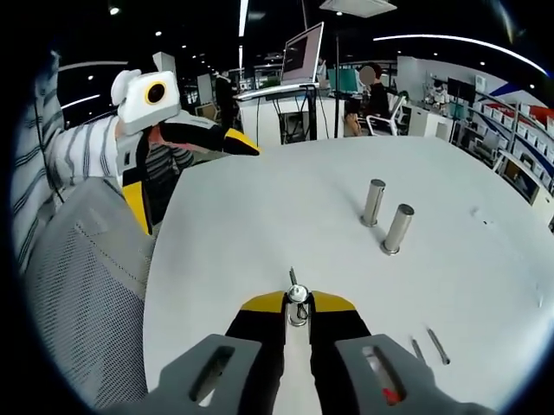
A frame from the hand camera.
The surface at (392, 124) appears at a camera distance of 1.690 meters.
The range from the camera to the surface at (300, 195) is 0.307 meters.
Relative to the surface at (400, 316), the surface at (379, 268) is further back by 0.049 meters.
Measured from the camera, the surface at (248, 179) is 0.366 meters away.
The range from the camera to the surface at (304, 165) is 0.398 meters.
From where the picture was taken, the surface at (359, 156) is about 0.428 meters away.
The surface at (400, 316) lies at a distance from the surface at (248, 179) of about 0.346 meters.
